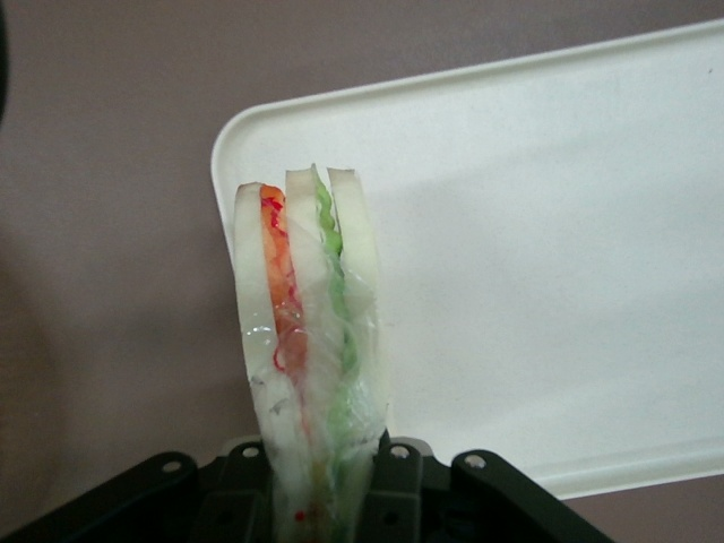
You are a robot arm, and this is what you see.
Which is the more distant of point [548, 510] and point [502, 377]? Answer in a sentence.
Answer:
When point [548, 510] and point [502, 377] are compared by camera distance, the farther is point [502, 377].
Which of these two is further from the camera: point [304, 373], point [466, 295]? Answer in a sentence.
Answer:
Given point [304, 373] and point [466, 295], the farther one from the lens is point [466, 295].
How far away does point [539, 330] sit from the point where this was shot? Answer in a sentence.
Answer:
Point [539, 330] is at a depth of 26.6cm.
how far away is point [589, 275] from point [311, 277]
Answer in a sentence.
Answer:
Point [311, 277] and point [589, 275] sit about 19.7cm from each other.
How far back from the lens is point [589, 275]? Answer in a sentence.
Answer:
The z-distance from the camera to point [589, 275] is 26.1cm.
